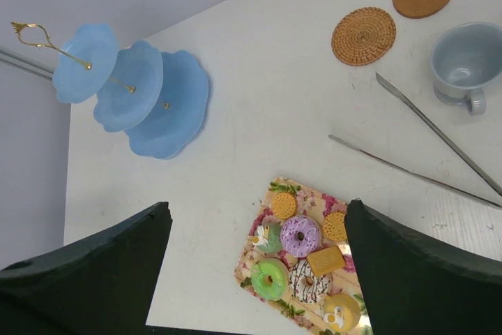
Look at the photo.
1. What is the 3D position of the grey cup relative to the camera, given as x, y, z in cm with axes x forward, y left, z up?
41.7, -29.3, 15.0
